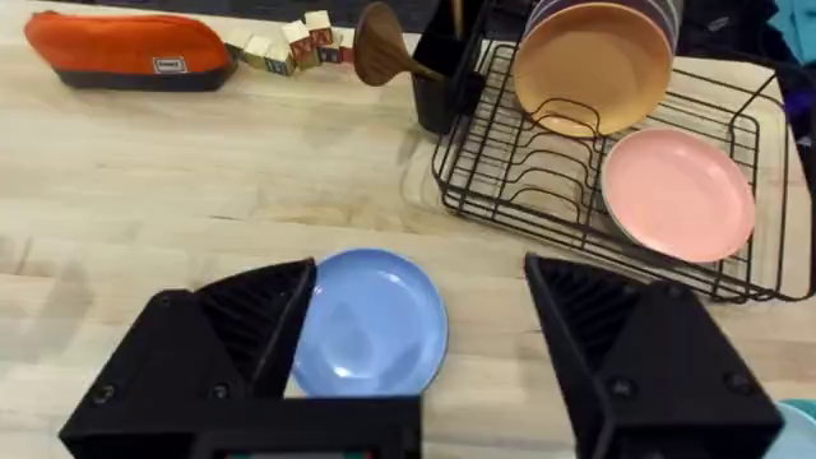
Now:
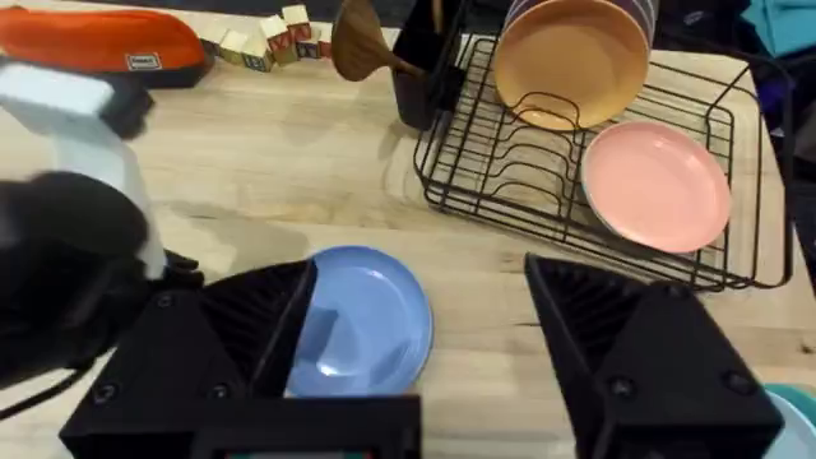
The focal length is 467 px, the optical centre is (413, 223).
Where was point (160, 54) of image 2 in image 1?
[185, 58]
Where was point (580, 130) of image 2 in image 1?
[600, 137]
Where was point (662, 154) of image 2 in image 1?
[684, 163]
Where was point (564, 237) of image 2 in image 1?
[582, 245]
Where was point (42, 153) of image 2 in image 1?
[71, 153]
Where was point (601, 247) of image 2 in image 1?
[620, 256]
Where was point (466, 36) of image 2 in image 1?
[486, 41]
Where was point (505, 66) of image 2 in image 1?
[525, 72]
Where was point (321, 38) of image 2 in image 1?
[343, 44]
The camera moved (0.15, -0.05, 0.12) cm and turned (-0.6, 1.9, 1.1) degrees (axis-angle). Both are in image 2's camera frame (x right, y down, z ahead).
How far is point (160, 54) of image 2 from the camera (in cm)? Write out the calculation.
Match in image 1: (185, 58)
Lens distortion: small
Without the rotation = (185, 58) rotated by (0.6, -1.9, -1.1) degrees = (161, 54)
Parallax in x = 161 - 160 = 1 px, too small to triangulate
Estimated depth ≈ 57.9 cm
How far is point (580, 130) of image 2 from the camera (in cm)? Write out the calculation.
Match in image 1: (600, 137)
Lens distortion: small
Without the rotation = (600, 137) rotated by (0.6, -1.9, -1.1) degrees = (581, 130)
Parallax in x = 581 - 580 = 1 px, too small to triangulate
Estimated depth ≈ 63.0 cm
